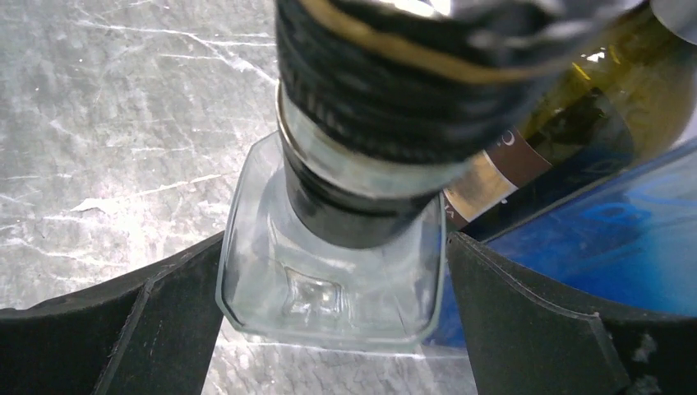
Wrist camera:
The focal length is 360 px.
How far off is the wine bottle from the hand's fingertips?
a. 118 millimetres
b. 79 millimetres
a
